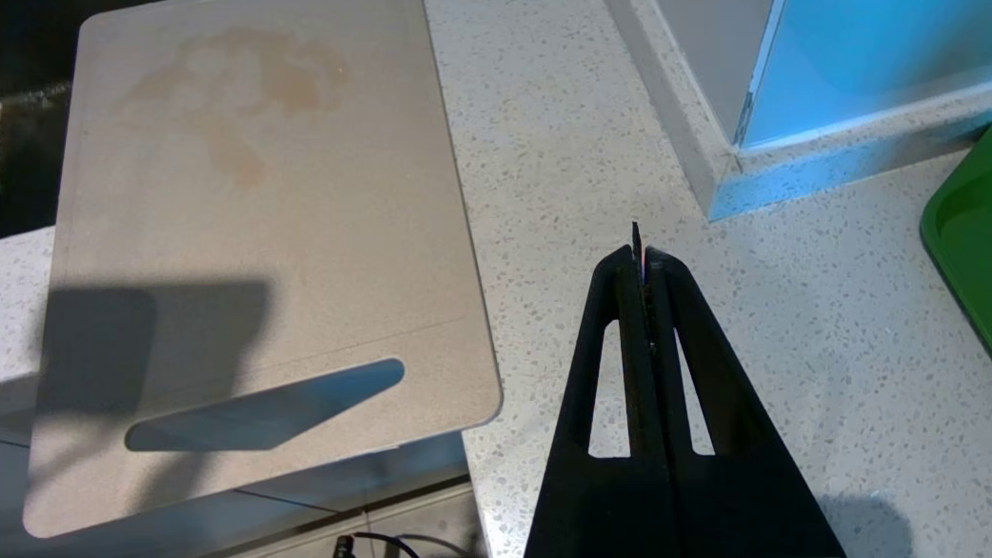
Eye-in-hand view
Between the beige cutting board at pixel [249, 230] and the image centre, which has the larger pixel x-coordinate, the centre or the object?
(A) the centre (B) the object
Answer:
A
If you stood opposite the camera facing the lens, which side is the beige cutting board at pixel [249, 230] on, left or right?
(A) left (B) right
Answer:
B
